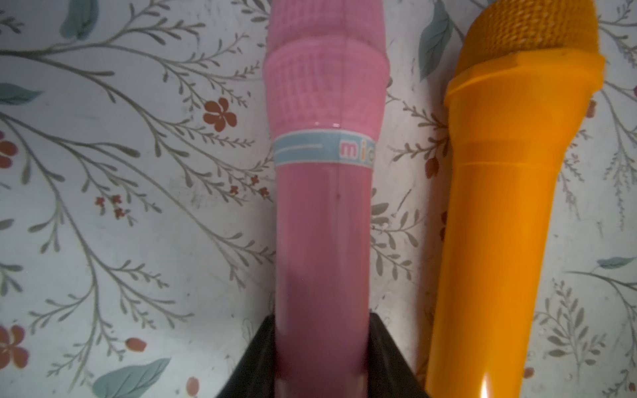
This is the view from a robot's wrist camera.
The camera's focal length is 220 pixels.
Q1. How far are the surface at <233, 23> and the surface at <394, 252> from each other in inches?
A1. 5.1 inches

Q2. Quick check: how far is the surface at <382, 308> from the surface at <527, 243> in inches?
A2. 2.6 inches

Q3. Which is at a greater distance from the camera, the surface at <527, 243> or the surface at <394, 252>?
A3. the surface at <394, 252>

